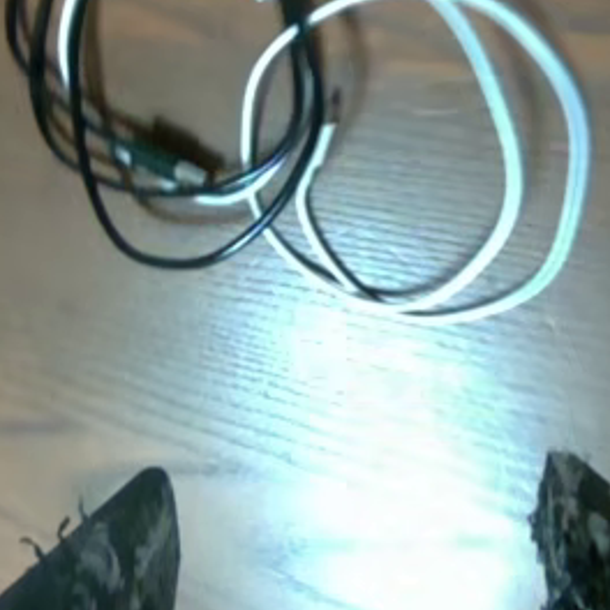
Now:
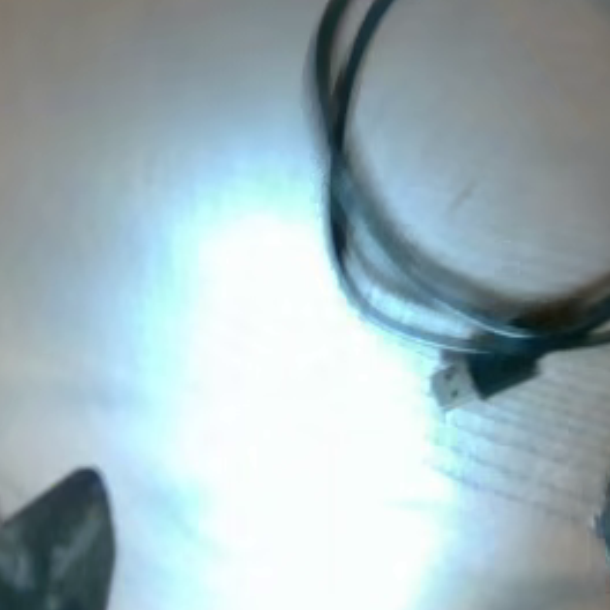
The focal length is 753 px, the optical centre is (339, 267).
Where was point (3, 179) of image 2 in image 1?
[124, 318]
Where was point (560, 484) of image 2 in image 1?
hidden
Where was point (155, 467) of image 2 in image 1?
[266, 540]
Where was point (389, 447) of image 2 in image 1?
[455, 500]
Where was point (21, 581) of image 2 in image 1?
on the gripper
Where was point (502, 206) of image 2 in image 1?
[513, 294]
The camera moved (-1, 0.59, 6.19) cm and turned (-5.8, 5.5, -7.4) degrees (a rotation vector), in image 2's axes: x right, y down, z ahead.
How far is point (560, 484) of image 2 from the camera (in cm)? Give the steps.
Same point in image 1: hidden, so can't triangulate
Depth ≈ 24.8 cm
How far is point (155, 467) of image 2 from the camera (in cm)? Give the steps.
Same point in image 1: (266, 540)
Lens distortion: small
Without the rotation = (266, 540) rotated by (5.8, -5.5, 7.4) degrees = (166, 444)
Disparity in y = 444 - 467 = -23 px
Pixels from centre = 444 - 267 = 177 px
Depth = (focal length × move down - pixels from centre × move ahead) / disparity = (753 × 0.59 - 177 × 6.19) / (-23) = (444.27 - 1095.63) / (-23) = -651.36 / (-23) = 28.3 cm
